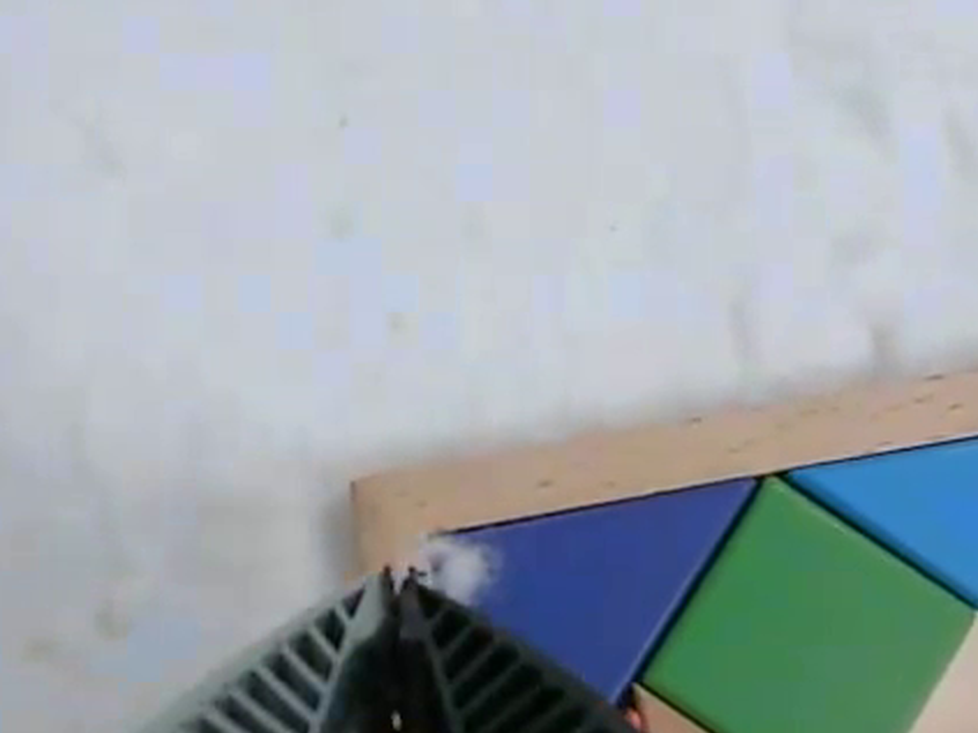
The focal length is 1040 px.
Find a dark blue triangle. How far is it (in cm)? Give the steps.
Pixel: (606, 576)
Opposite edges: (600, 506), (633, 677)
Size in the image = √((633 − 600)² + (677 − 506)²) = 174 px
Physical size ≈ 2.4 cm
Distance from the camera = focal length × physical size ÷ size in the image = 1040 × 2.4 ÷ 174 = 14.3 cm
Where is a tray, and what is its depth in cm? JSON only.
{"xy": [734, 447], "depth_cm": 15.5}
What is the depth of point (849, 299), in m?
0.164
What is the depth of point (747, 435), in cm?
15.6
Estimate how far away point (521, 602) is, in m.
0.148
